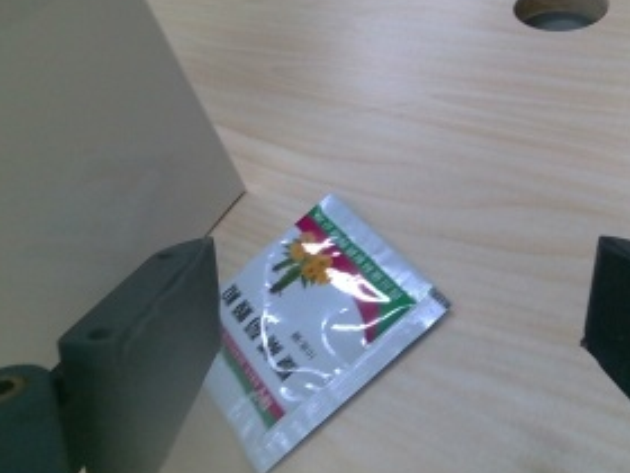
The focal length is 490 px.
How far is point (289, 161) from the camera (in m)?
0.235
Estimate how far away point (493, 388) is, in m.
0.154
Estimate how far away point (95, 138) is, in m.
0.158
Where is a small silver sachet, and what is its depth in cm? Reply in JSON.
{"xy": [320, 323], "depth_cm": 17.3}
